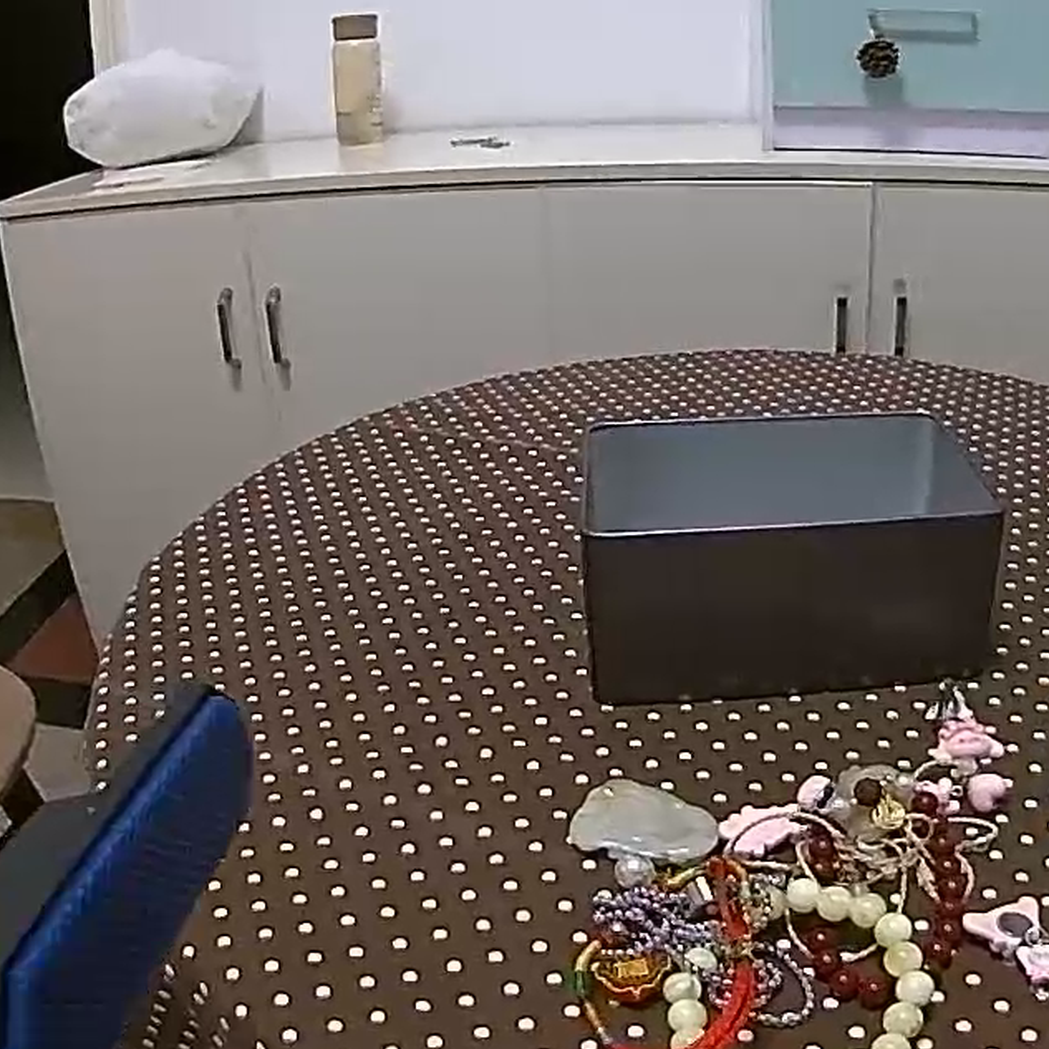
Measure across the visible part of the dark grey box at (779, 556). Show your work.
Actual size ≈ 13.8 cm
Opposite edges: (583, 565), (1000, 546)
Size in the image = √((1000 - 583)² + (565 - 546)²) = 417 px
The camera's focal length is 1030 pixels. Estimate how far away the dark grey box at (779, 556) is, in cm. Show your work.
Depth = focal length · actual size / size in the image = 1030 · 13.8 / 417 = 34.1 cm
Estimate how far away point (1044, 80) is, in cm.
116.1
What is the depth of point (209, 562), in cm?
42.6
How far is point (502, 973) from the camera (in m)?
0.230
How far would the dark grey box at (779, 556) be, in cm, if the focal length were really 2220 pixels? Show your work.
Depth = focal length · actual size / size in the image = 2220 · 13.8 / 417 = 73.5 cm
